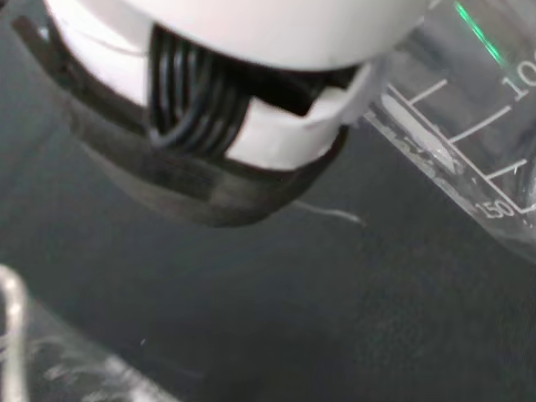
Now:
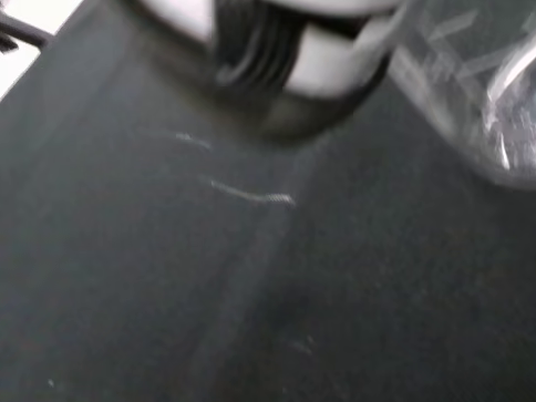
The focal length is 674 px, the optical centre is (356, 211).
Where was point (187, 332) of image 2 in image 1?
[276, 309]
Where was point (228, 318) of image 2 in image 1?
[313, 301]
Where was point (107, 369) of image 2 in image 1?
[202, 332]
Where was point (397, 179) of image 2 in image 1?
[444, 215]
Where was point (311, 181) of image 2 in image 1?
[370, 205]
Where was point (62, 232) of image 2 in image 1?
[111, 216]
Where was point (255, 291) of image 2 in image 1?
[334, 283]
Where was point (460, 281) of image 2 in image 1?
[501, 289]
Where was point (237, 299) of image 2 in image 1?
[319, 288]
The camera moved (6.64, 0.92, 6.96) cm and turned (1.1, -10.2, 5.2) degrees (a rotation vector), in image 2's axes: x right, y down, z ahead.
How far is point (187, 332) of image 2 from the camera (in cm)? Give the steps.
Same point in image 1: (276, 309)
Lens distortion: small
With the camera's turn undone = (276, 309) rotated by (-1.1, 10.2, -5.2) degrees = (406, 323)
Disparity in x = 406 − 187 = 219 px
Pixels from centre = 406 − 356 = 50 px
Depth = (focal length × move right − pixels from centre × move ahead) / disparity = (674 × 6.64 − 50 × 6.96) / 219 = (4475.36 − 348) / 219 = 4127.36 / 219 = 18.8 cm
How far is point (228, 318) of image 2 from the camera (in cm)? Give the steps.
Same point in image 1: (313, 301)
Lens distortion: small
With the camera's turn undone = (313, 301) rotated by (-1.1, 10.2, -5.2) degrees = (442, 313)
Disparity in x = 442 − 228 = 214 px
Pixels from centre = 442 − 356 = 86 px
Depth = (focal length × move right − pixels from centre × move ahead) / disparity = (674 × 6.64 − 86 × 6.96) / 214 = (4475.36 − 598.56) / 214 = 3876.8 / 214 = 18.1 cm
